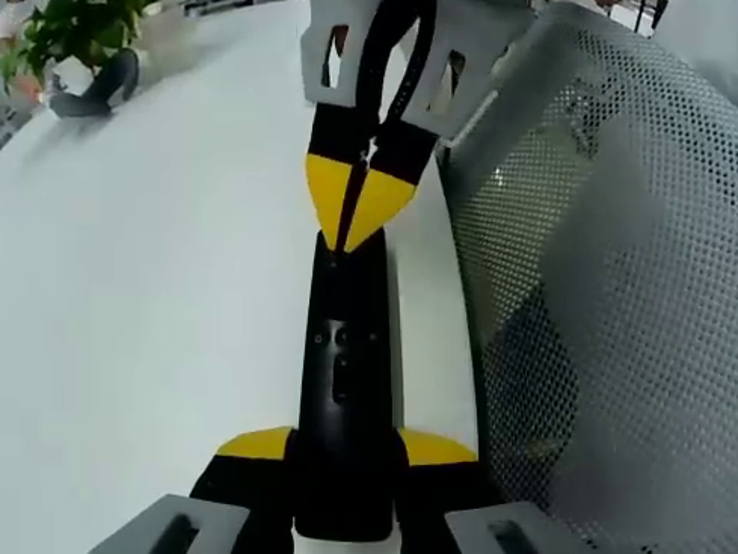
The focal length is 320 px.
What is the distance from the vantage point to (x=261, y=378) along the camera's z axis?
5.74 inches

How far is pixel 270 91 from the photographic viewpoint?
1.038 feet

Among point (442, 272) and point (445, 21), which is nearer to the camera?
point (445, 21)

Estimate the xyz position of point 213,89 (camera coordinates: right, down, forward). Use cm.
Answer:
(-20.2, -24.7, 33.2)

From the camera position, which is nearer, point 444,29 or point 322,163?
point 444,29

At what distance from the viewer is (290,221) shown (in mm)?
201

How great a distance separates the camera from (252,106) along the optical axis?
295 millimetres

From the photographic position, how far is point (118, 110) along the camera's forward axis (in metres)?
0.331

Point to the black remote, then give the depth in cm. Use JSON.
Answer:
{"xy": [344, 381], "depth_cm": 13.3}

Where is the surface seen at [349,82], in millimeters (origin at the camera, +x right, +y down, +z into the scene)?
(-7, -77, 110)

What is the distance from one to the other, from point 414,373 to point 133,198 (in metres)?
0.260

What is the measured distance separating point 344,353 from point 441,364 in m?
0.050

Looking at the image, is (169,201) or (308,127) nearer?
(169,201)

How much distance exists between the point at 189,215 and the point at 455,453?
221 mm

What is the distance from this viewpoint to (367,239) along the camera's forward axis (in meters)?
0.171

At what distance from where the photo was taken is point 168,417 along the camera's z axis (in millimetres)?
129

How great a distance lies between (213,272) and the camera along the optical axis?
7.00 inches

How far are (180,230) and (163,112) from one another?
0.245 meters
